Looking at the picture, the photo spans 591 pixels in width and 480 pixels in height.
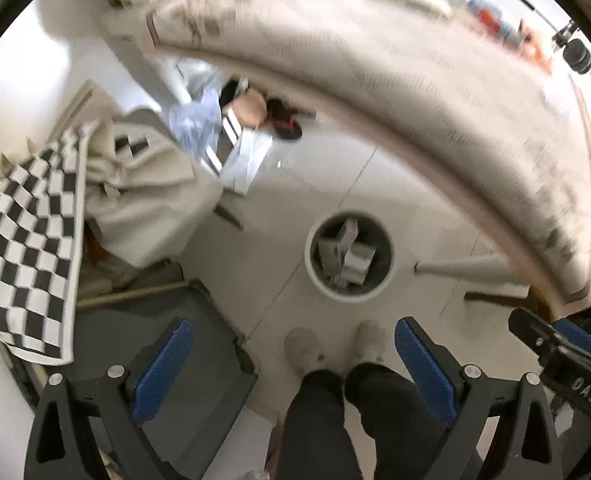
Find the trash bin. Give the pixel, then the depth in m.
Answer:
[350, 298], 0.614 m

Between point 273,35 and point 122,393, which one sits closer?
point 122,393

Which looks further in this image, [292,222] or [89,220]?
[292,222]

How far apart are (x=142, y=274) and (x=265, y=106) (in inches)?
30.67

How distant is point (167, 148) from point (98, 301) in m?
0.377

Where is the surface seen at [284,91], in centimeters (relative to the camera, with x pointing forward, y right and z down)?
(26.7, -1.2, -18.0)

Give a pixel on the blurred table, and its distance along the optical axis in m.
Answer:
[413, 105], 0.204 m

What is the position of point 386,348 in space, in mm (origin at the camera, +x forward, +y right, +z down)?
(855, 349, 414)

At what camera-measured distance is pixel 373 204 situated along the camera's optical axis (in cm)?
90.4

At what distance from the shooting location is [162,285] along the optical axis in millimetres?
693

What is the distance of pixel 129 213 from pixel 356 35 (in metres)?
0.500

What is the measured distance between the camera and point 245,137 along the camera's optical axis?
3.031 ft

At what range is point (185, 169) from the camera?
1.489 ft

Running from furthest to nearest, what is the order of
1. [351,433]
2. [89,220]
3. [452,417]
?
[351,433]
[89,220]
[452,417]

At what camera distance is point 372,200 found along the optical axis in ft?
2.971

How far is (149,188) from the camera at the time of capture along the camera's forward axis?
1.456 ft

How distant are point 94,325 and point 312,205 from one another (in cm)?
78.2

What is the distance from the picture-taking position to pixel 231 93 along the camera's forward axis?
0.793 metres

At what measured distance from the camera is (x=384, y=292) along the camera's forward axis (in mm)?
880
